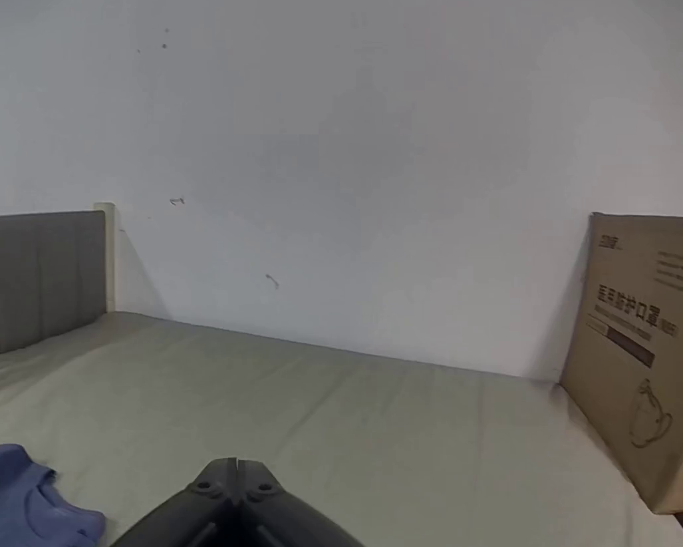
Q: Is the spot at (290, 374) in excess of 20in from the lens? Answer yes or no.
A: yes
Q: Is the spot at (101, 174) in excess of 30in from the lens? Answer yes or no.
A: yes
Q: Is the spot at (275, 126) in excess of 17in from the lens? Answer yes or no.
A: yes
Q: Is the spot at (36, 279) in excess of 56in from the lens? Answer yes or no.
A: no
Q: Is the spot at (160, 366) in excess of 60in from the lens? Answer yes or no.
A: no
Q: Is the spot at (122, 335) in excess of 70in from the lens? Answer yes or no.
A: no
